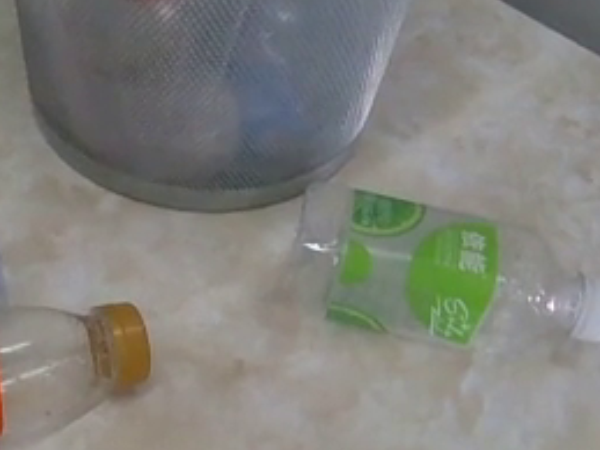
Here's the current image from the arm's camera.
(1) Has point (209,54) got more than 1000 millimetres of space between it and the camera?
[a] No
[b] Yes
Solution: [a] No
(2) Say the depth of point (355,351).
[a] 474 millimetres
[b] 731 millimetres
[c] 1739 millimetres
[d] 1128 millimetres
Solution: [a] 474 millimetres
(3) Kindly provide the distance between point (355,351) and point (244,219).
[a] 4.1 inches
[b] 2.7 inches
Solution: [a] 4.1 inches
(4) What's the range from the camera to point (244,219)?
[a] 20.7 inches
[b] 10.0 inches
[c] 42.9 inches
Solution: [a] 20.7 inches
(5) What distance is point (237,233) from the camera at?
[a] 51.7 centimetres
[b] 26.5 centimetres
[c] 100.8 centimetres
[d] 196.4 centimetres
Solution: [a] 51.7 centimetres
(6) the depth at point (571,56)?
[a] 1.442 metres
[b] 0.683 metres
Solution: [b] 0.683 metres
